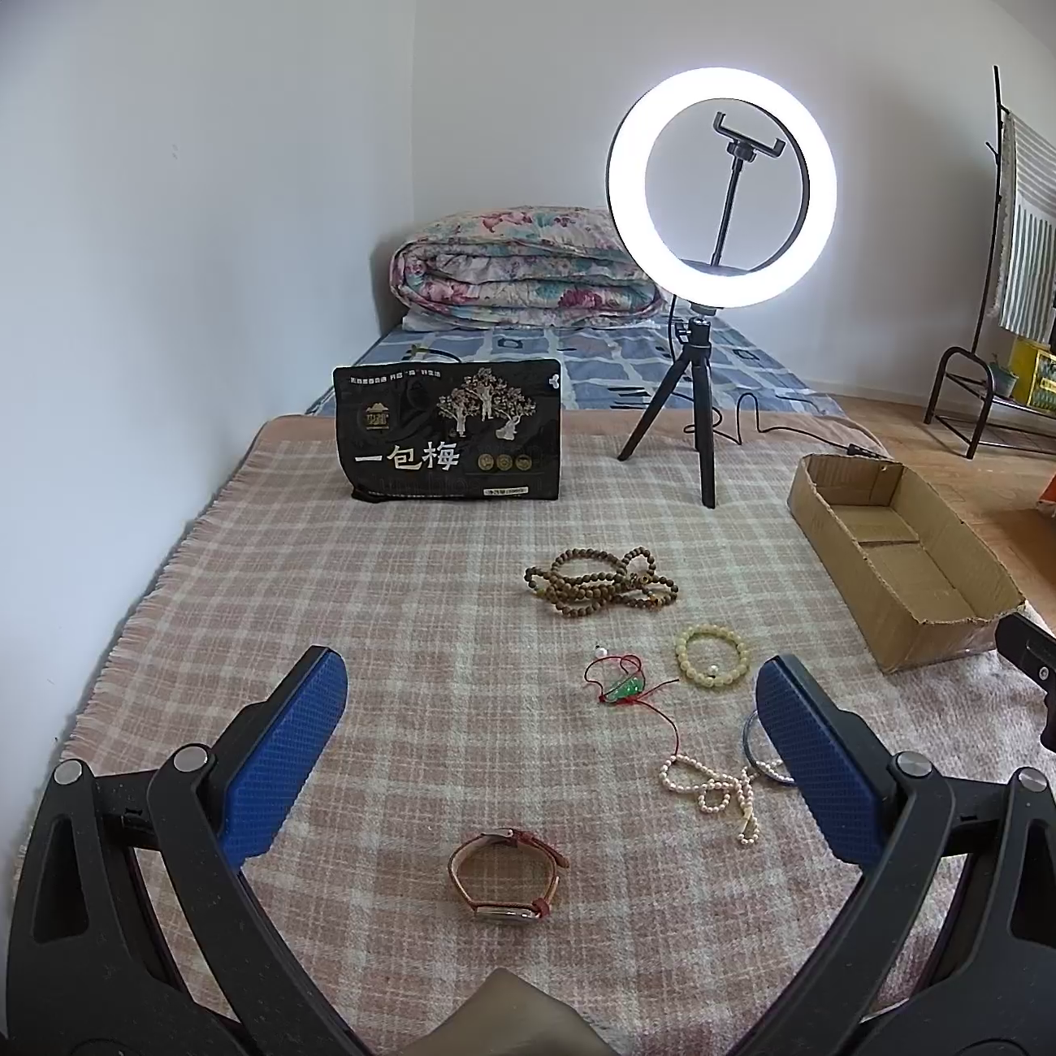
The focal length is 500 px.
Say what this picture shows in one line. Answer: A gripper with blue pads over a bed where jewelry, a watch, a bag, a box and a ring light are set out.
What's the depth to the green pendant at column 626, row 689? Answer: Roughly 32.8cm.
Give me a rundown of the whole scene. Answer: A bed is covered with a pink plaid blanket, with bead strings, bracelets, a green pendant on red cord and a watch laid out on it. A black printed bag, a lit ring light on a tripod and an open cardboard box sit further back, with a folded floral quilt at the far end. Two gripper jaws with blue pads reach in from the bottom.
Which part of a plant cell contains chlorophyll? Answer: The chloroplasts
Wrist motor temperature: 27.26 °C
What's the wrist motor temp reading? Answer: 27.26 °C
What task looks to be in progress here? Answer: It looks like jewelry and small accessories are being picked up, possibly to go in the open box.
